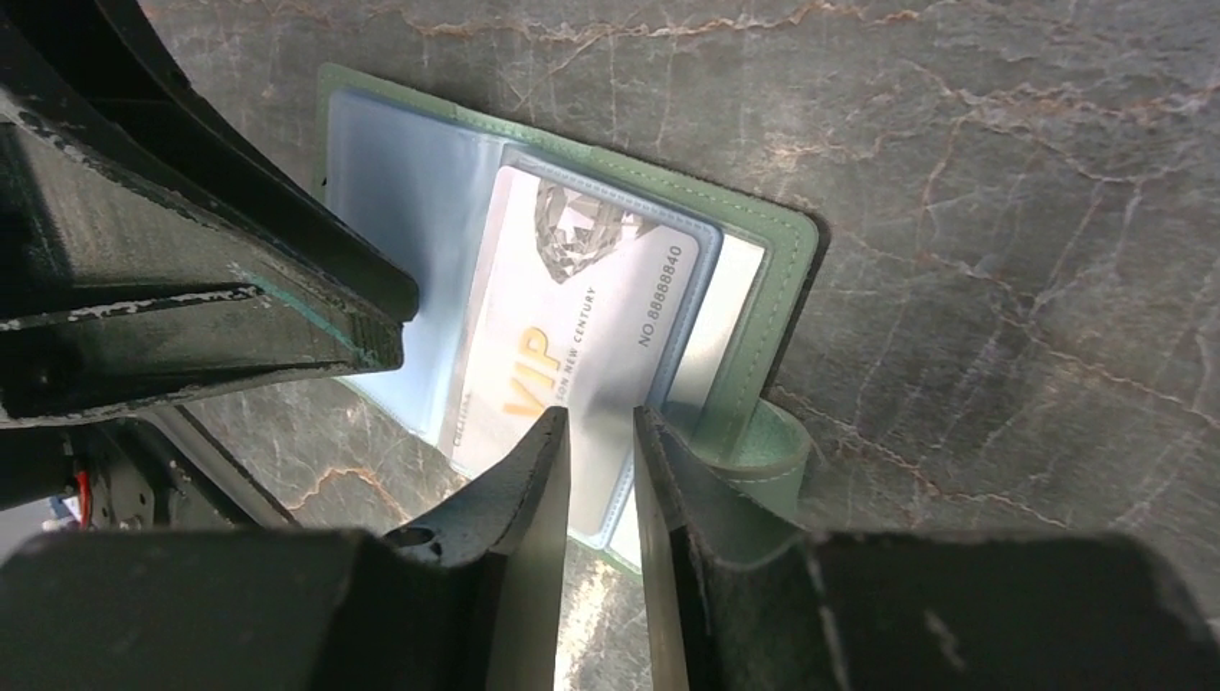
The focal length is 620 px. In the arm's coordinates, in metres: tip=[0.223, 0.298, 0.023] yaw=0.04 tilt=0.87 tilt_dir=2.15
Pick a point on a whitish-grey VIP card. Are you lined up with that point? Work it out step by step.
Whitish-grey VIP card: at (581, 274)
Spot straight below the gripper: (614, 413)
Offset right in the picture ~ -0.008 m
Offset up in the picture ~ 0.034 m
Picture right, in the arm's axes = (cos(yaw), sin(yaw)) = (cos(0.04), sin(0.04)) = (0.999, 0.040)
Picture up, in the arm's axes = (-sin(yaw), cos(yaw)) = (-0.040, 0.999)
Move = offset right * picture right + offset up * picture up = -0.008 * (0.999, 0.040) + 0.034 * (-0.040, 0.999) = (-0.009, 0.034) m
Target = tip + move = (0.223, 0.298) + (-0.009, 0.034) = (0.214, 0.332) m
Length of the move = sqrt((-0.009)**2 + 0.034**2) = 0.035 m
Lined up (within 0.02 m)? 0.035 >= 0.02, so no
